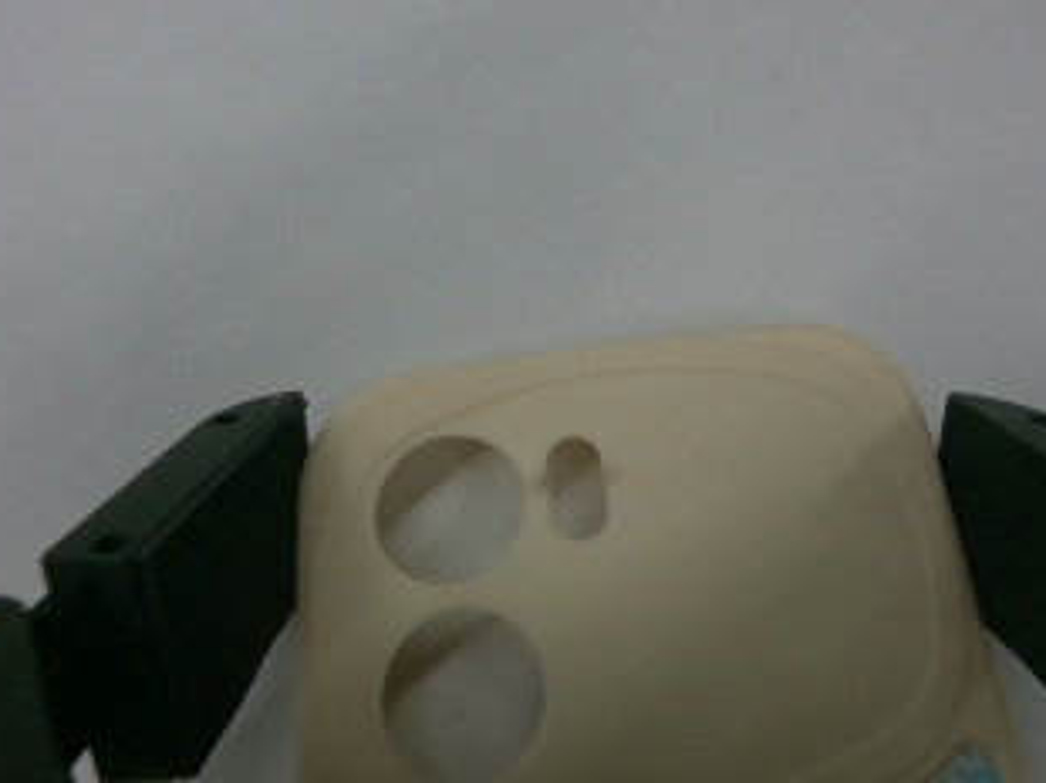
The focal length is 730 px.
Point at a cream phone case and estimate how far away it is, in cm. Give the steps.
Location: (636, 588)
Opposite edges: (301, 555), (959, 555)
Size in the image = 959 - 301 = 658 px
Actual size ≈ 7.6 cm
Distance = focal length × actual size / size in the image = 730 × 7.6 / 658 = 8.4 cm
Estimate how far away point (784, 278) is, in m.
0.12
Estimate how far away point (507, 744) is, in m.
0.08
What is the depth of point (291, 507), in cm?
8.5
